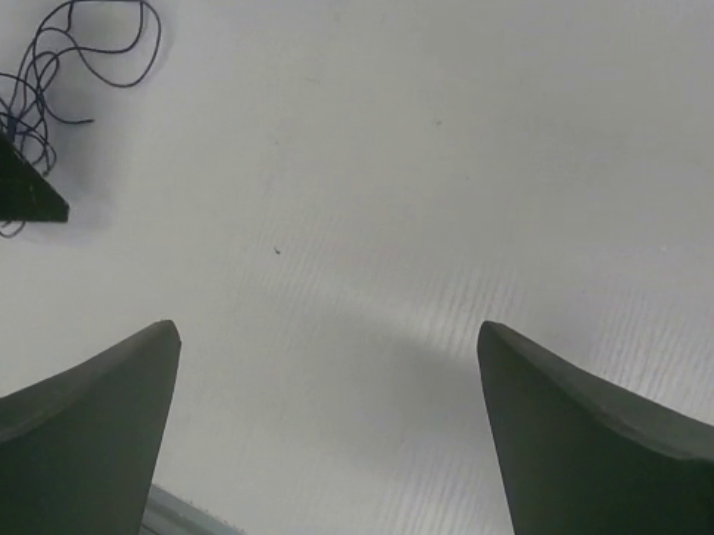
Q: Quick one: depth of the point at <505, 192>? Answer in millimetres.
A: ~325 mm
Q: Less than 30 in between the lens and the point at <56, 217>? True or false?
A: True
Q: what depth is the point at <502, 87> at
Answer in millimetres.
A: ~333 mm
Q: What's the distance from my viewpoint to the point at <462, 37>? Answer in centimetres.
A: ~34.4 cm
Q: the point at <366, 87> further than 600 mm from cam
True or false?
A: False
